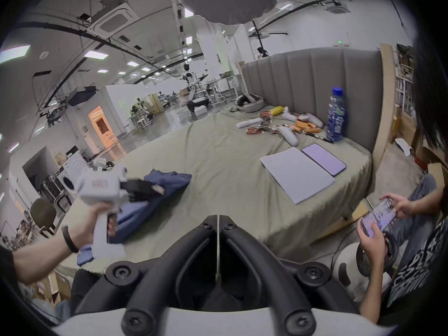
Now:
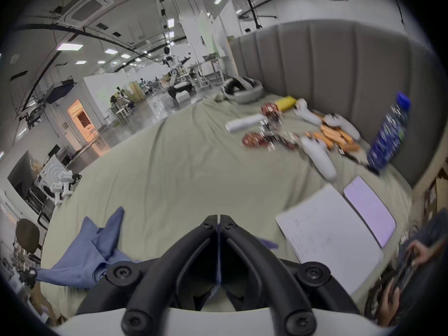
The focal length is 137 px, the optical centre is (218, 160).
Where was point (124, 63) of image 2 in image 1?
[143, 76]
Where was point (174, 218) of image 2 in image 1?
[204, 166]
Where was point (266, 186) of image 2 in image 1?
[257, 149]
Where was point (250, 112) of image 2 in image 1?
[253, 117]
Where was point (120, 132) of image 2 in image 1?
[138, 140]
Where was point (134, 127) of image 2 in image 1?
[152, 136]
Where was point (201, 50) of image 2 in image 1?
[217, 68]
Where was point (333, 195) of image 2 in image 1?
[295, 151]
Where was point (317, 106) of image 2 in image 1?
[296, 111]
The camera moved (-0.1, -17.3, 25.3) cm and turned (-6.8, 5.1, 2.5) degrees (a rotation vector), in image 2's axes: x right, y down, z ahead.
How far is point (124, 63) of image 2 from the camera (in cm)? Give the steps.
Same point in image 1: (143, 76)
Lens distortion: too large to triangulate
Depth by eye: about 469.7 cm
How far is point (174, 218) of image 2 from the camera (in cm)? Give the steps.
Same point in image 1: (204, 166)
Lens distortion: too large to triangulate
Depth by eye: about 29.5 cm
